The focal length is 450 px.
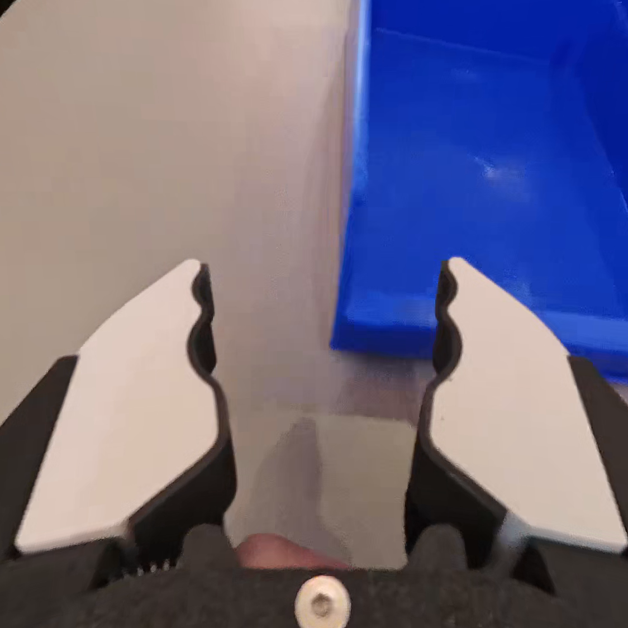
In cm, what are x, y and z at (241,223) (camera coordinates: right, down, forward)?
(-3.7, -4.8, 23.5)

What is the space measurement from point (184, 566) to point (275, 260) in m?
0.179

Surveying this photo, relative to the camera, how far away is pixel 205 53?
29.9 centimetres

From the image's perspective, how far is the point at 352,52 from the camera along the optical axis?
20.8cm

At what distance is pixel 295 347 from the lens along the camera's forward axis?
0.677 feet

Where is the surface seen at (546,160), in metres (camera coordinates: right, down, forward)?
(0.157, -0.104, 0.290)

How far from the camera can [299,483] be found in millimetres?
179

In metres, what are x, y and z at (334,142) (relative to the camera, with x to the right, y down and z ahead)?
(0.014, -0.108, 0.275)

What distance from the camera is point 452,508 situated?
0.070m

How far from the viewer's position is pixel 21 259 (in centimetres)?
20.9

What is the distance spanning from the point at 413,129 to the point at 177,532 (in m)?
0.280

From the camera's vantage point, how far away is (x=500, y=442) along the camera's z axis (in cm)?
7.2

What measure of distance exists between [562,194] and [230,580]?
29.9 centimetres

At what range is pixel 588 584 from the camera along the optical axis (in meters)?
0.055

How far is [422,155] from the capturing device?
277mm
